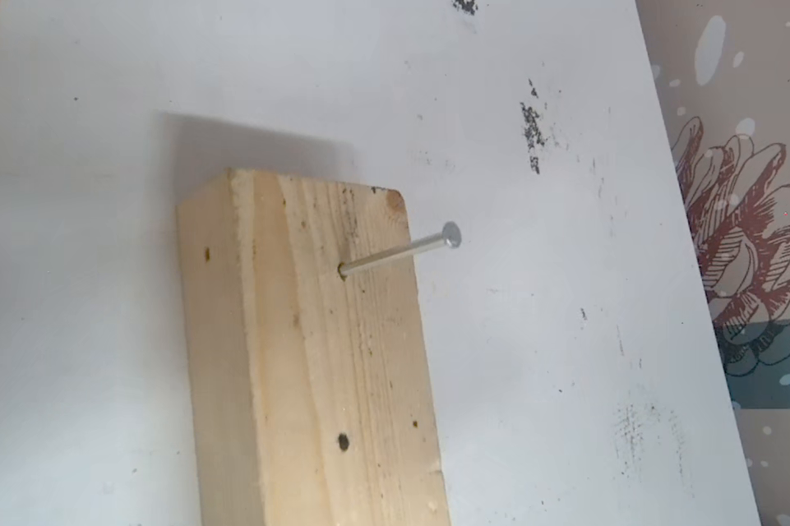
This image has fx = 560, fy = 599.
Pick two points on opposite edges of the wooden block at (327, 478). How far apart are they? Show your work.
Real span ≈ 8.4 cm
Opposite edges: (201, 489), (440, 469)
Apparent span = √((440 − 201)² + (489 − 469)²) = 240 px
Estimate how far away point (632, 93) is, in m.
0.533
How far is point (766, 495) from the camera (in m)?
0.599
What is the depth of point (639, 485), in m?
0.395
